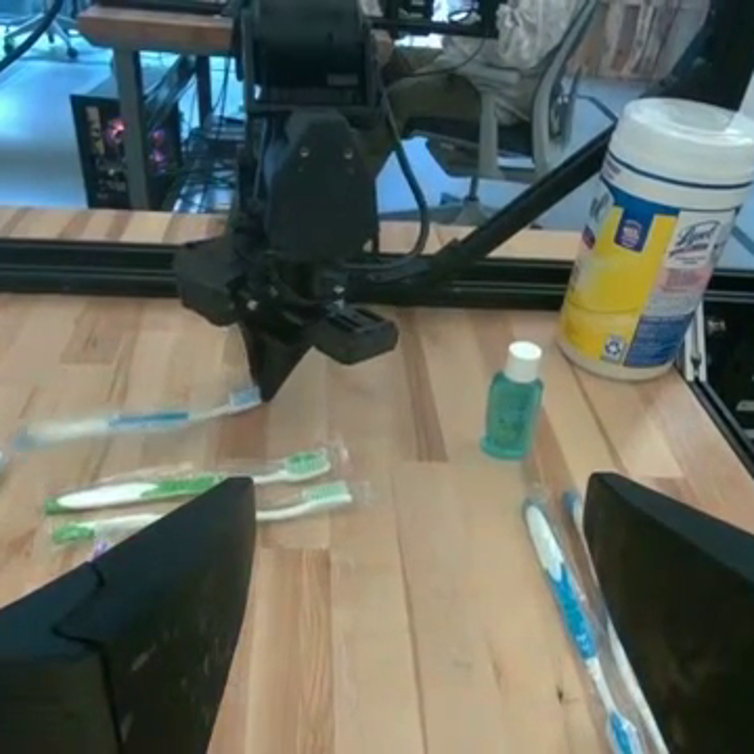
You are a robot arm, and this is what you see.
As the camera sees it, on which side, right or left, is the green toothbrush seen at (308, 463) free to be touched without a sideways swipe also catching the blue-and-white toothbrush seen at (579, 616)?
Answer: left
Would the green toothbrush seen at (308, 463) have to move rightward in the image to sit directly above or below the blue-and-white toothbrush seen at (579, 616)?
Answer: yes
